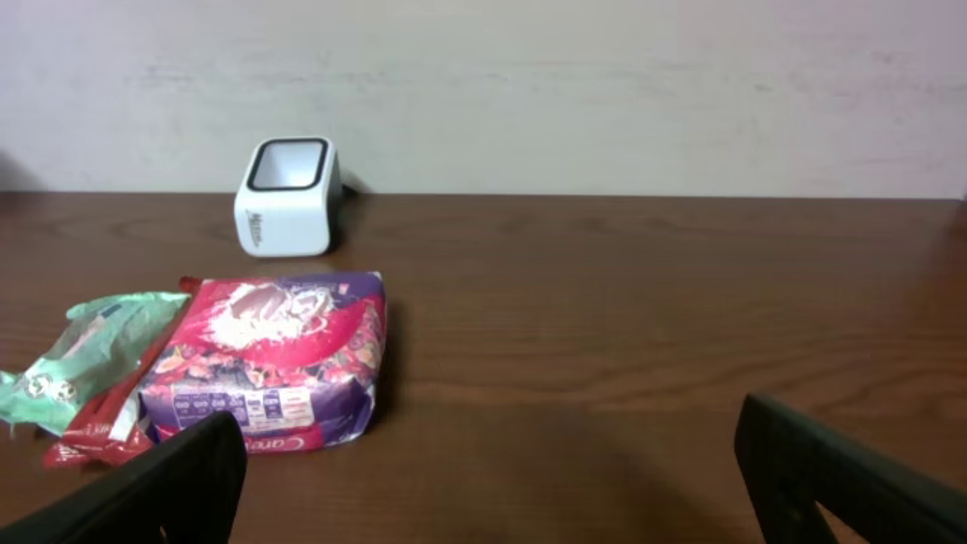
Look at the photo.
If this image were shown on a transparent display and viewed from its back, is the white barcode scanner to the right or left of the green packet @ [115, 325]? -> left
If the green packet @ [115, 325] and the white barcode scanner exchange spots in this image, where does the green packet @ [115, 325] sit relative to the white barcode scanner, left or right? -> right
